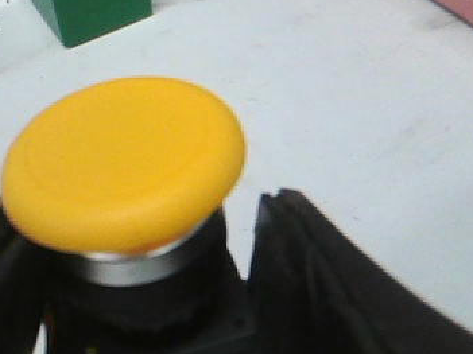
The real width of the button is roughly 36mm.
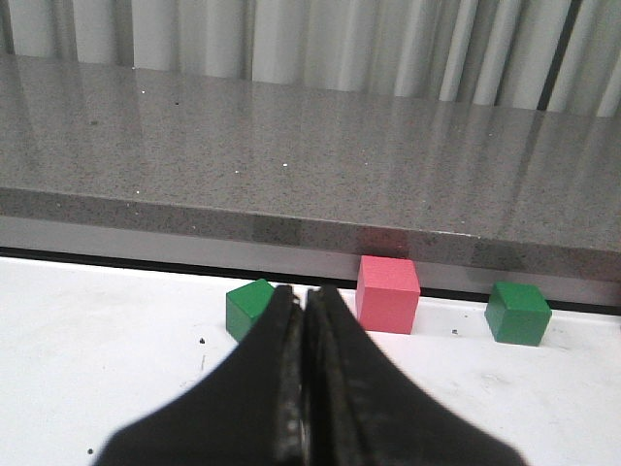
The real width of the pink cube at pixel column 389, row 290 is roughly 67mm.
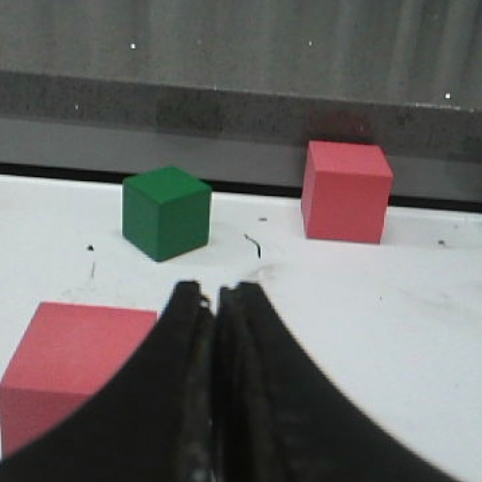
The real width of the green cube at pixel column 165, row 202 is roughly 64mm.
